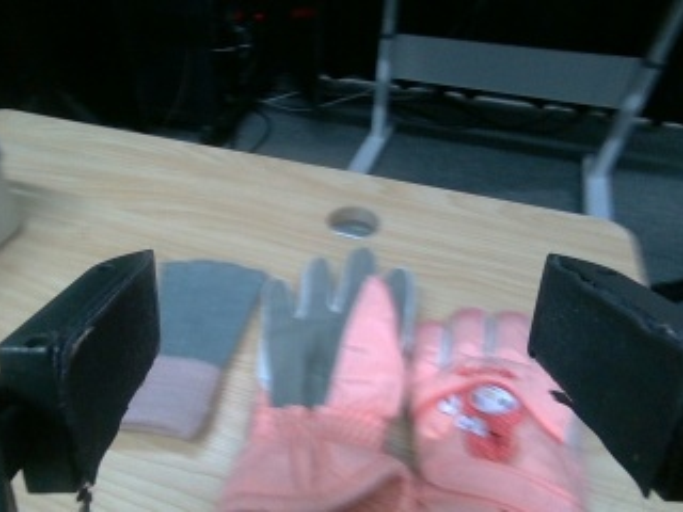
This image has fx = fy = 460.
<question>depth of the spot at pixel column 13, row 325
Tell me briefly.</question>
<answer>Looks like 336 mm.</answer>
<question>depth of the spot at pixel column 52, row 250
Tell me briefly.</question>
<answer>Looks like 401 mm.</answer>
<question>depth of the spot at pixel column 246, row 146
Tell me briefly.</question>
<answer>Looks like 1694 mm.</answer>
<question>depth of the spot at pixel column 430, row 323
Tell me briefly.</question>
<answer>Looks like 346 mm.</answer>
